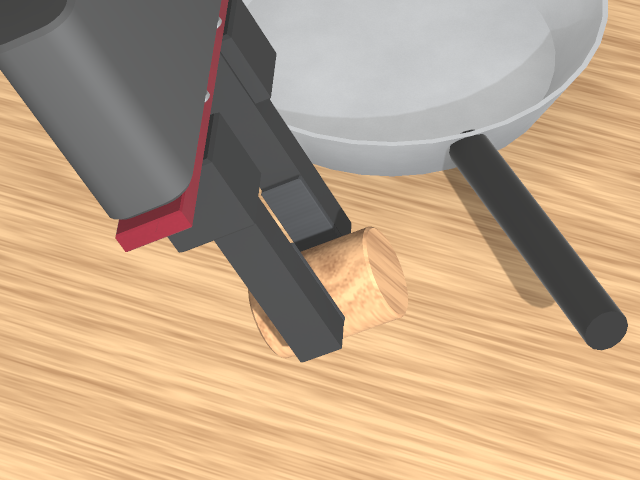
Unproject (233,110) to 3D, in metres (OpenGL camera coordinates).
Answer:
(-0.024, 0.036, -0.649)

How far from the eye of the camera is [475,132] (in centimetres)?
120.4

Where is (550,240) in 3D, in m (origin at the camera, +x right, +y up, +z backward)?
(0.111, 0.000, -1.122)

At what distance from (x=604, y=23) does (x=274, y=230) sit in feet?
2.182

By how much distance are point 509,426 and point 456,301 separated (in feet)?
0.282

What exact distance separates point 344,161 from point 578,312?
0.200 metres

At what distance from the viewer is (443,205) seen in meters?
1.231

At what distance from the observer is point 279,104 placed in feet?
4.210

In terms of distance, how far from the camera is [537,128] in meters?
1.271

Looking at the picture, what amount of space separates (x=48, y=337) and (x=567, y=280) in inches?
10.48

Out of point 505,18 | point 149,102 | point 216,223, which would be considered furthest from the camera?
point 505,18

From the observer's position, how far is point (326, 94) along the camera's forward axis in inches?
50.72

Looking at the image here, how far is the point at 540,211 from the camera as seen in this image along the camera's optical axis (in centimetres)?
114.5

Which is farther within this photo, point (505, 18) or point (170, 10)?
point (505, 18)

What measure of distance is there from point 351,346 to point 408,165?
0.120m

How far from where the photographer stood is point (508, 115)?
4.176 ft

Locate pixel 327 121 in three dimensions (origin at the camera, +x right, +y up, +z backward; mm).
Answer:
(4, 65, -1273)

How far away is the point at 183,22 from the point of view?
1.982 ft

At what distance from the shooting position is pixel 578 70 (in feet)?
4.055

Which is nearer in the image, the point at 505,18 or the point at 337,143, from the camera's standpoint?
the point at 337,143

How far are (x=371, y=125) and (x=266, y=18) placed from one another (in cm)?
10.9

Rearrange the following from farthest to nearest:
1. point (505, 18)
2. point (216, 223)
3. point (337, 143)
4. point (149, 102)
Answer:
point (505, 18) → point (337, 143) → point (216, 223) → point (149, 102)

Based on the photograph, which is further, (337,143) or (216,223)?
(337,143)
